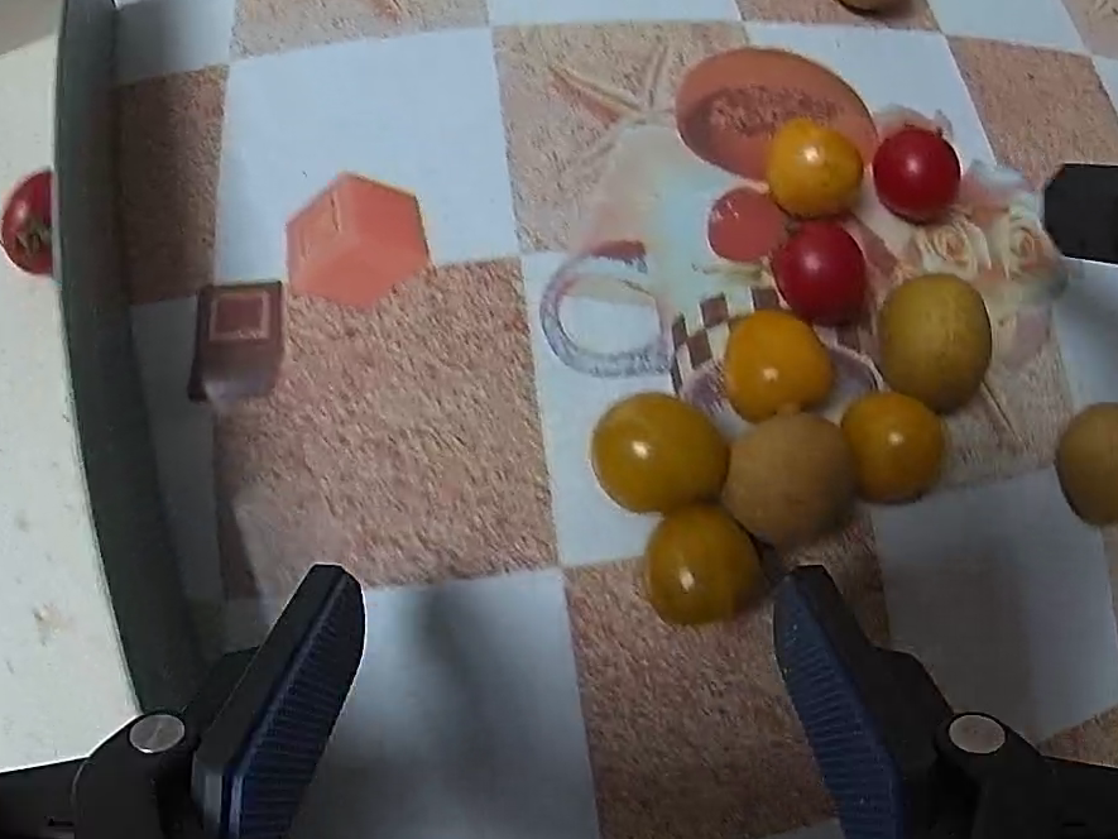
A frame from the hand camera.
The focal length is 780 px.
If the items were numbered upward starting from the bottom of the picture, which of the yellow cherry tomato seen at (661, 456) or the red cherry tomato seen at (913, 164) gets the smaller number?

the yellow cherry tomato

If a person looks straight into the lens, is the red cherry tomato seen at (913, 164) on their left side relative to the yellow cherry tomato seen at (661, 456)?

yes

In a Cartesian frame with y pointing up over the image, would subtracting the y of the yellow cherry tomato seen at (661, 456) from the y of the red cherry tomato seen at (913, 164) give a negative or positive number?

positive

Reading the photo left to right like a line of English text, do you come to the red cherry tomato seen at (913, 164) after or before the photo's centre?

after

